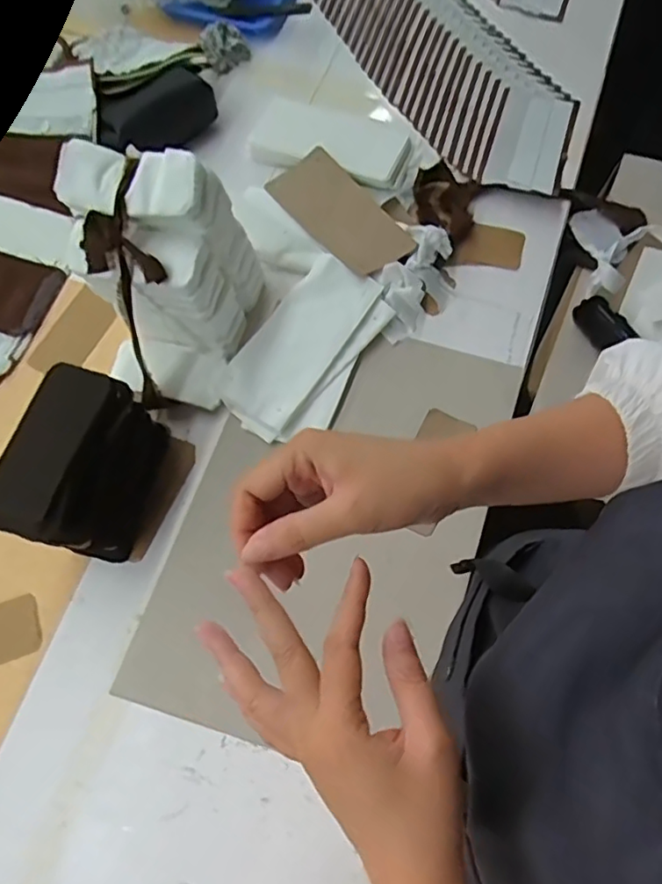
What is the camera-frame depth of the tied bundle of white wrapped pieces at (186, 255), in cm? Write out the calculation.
Edge pixels: (62, 147), (241, 340)
Actual span parallel to the image plane ≈ 31.5 cm
Span in pixels = √((241 - 62)² + (340 - 147)²) = 263 px
Focal length ≈ 570 px
Distance from the camera = focal length · actual span / span in pixels = 570 · 31.5 / 263 = 68.3 cm
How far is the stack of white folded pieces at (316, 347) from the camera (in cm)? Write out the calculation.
Edge pixels: (374, 279), (247, 430)
Actual span parallel to the image plane ≈ 26.7 cm
Span in pixels = √((374 - 247)² + (430 - 279)²) = 197 px
Distance from the camera = focal length · actual span / span in pixels = 570 · 26.7 / 197 = 77.3 cm
